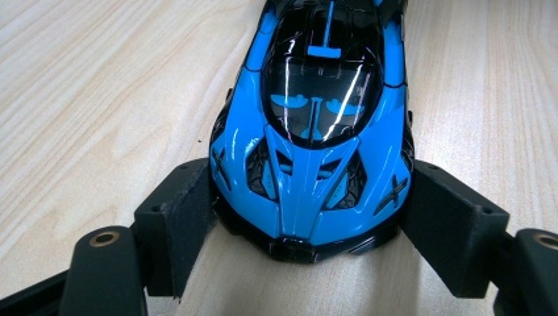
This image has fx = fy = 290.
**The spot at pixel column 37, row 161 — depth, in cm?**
Roughly 12.3 cm

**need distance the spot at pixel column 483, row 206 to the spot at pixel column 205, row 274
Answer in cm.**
Roughly 8.4 cm

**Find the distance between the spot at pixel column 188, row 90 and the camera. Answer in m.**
Roughly 0.139 m

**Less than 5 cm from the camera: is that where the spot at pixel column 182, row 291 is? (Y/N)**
N

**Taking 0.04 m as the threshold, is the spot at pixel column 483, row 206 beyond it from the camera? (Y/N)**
Y

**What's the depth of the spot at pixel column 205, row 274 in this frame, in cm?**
Roughly 9.8 cm

